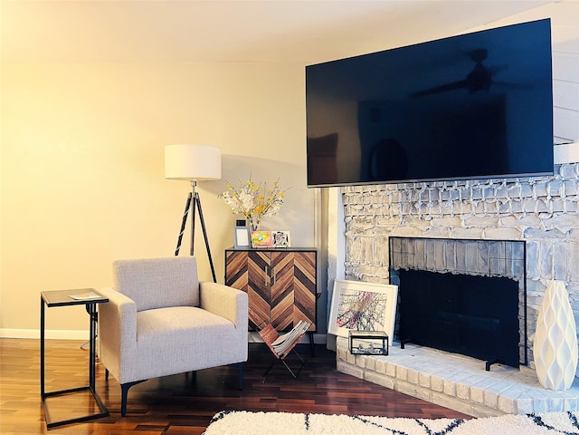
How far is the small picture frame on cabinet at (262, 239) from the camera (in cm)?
370.3
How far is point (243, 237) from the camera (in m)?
3.766
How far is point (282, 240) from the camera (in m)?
3.793
